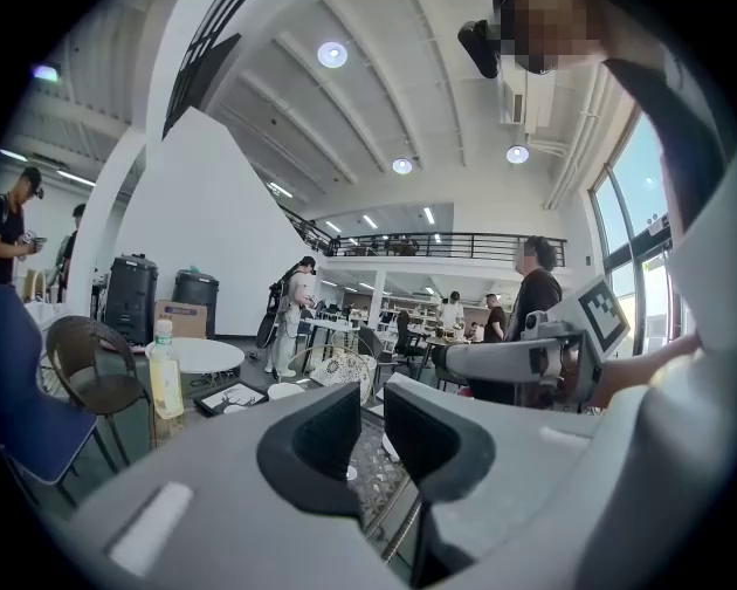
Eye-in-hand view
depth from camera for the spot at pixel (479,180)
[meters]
4.33

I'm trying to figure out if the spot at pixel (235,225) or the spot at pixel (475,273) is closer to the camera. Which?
spot at pixel (235,225)

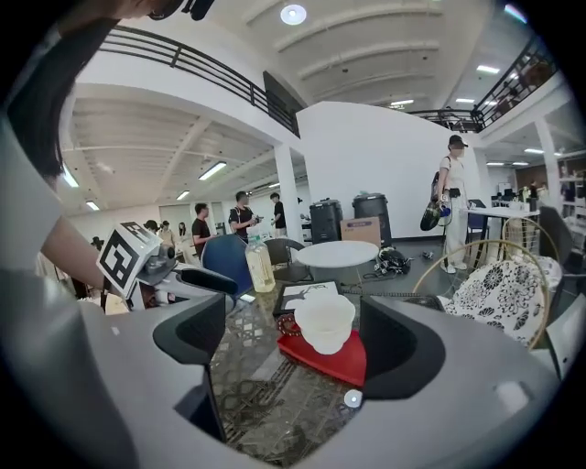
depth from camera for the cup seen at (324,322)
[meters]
0.21

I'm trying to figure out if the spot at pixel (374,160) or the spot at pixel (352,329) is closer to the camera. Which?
spot at pixel (352,329)

